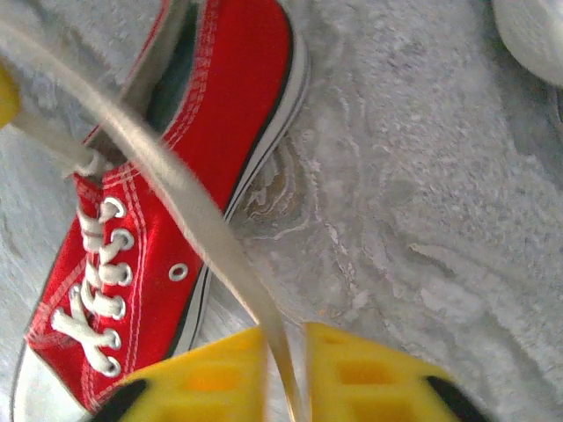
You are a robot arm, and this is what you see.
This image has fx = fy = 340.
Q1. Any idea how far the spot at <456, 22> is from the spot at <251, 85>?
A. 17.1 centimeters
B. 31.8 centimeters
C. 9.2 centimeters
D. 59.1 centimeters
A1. C. 9.2 centimeters

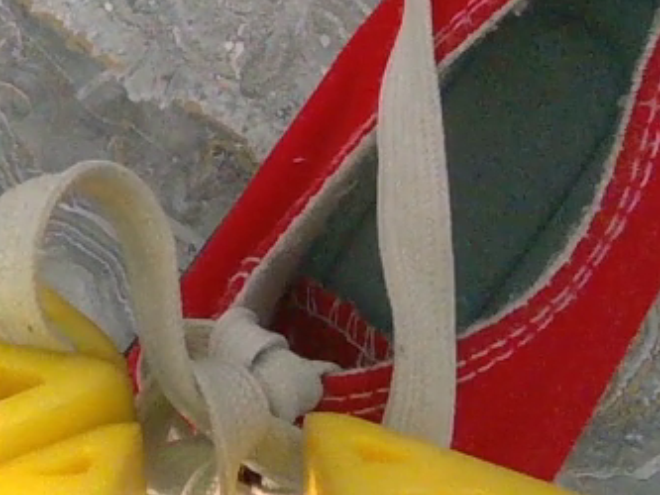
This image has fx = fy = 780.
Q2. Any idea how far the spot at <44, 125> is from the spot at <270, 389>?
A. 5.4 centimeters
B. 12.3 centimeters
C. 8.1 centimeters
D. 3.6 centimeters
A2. B. 12.3 centimeters

